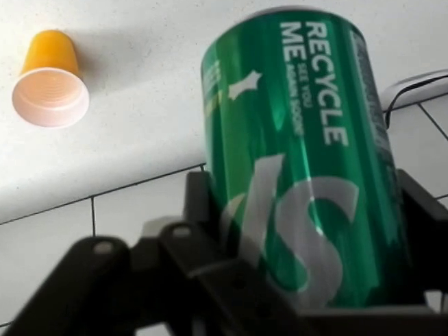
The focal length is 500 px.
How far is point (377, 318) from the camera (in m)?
0.10
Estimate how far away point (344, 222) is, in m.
0.12
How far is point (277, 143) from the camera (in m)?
0.13
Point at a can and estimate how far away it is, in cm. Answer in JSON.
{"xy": [296, 136], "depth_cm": 13.3}
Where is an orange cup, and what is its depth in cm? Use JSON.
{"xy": [47, 82], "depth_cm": 62.9}
